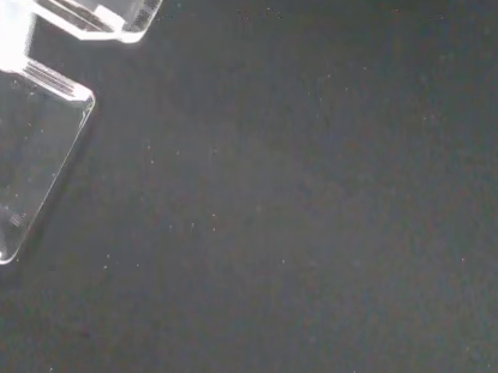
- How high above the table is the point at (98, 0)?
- 6.7 inches
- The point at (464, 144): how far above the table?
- 0.0 inches
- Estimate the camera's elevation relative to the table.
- 12.4 inches
